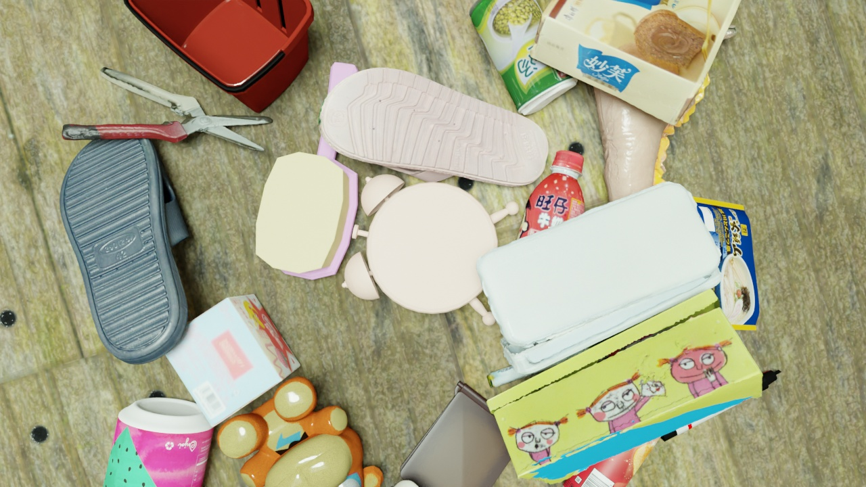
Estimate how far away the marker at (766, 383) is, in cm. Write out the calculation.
Opposite edges: (664, 441), (778, 370)
Real size across the view ~ 14.1 cm
Size in pixels = sqrt((778 - 664)**2 + (441 - 370)**2) = 134 px
Focal length ~ 620 px
Distance from the camera = focal length * real size / size in pixels = 620 * 14.1 / 134 = 65.2 cm
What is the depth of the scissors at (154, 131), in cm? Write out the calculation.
Opposite edges: (62, 137), (263, 147)
Real size across the view ~ 20.5 cm
Size in pixels = sqrt((263 - 62)**2 + (147 - 137)**2) = 201 px
Distance from the camera = focal length * real size / size in pixels = 620 * 20.5 / 201 = 63.2 cm
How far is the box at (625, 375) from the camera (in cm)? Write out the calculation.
Opposite edges: (505, 446), (741, 339)
Real size across the view ~ 23.7 cm
Size in pixels = sqrt((741 - 505)**2 + (446 - 339)**2) = 259 px
Distance from the camera = focal length * real size / size in pixels = 620 * 23.7 / 259 = 56.7 cm
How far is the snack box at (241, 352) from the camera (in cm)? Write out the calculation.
Opposite edges: (185, 387), (275, 326)
Real size across the view ~ 10.6 cm
Size in pixels = sqrt((275 - 185)**2 + (387 - 326)**2) = 109 px
Distance from the camera = focal length * real size / size in pixels = 620 * 10.6 / 109 = 60.3 cm
